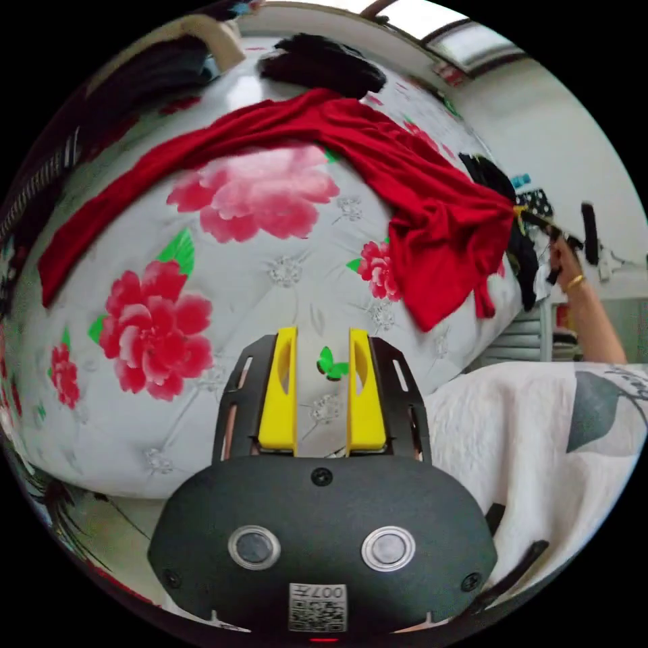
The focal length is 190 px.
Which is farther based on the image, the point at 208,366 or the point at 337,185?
the point at 337,185

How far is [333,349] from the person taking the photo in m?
0.245

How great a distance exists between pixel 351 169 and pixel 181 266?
0.316 metres

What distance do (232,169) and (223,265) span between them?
0.158 meters

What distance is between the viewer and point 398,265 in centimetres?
28.2

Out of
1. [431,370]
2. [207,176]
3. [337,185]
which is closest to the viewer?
[207,176]

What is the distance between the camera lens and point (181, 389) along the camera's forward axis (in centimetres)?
17.7

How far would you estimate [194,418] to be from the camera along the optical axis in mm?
178

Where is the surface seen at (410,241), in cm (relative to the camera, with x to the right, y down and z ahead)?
(14.1, -15.0, 28.6)

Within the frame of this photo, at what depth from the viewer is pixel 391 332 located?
0.280m

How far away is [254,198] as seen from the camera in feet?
0.695

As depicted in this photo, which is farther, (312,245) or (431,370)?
(431,370)

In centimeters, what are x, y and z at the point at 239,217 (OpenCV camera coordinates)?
(-11.3, -14.6, 20.6)

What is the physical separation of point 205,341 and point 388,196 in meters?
0.358

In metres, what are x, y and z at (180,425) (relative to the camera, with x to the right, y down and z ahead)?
(-0.176, 0.115, 0.170)

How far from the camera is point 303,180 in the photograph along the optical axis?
237 mm

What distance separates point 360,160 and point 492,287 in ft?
1.800

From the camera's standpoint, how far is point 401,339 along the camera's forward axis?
287mm

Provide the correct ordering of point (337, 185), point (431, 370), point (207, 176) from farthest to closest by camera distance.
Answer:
point (431, 370) → point (337, 185) → point (207, 176)

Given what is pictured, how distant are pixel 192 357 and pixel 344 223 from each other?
27.5cm

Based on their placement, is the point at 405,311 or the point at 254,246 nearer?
the point at 254,246

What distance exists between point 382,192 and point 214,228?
0.911 feet

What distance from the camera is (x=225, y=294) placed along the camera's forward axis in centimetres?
20.2
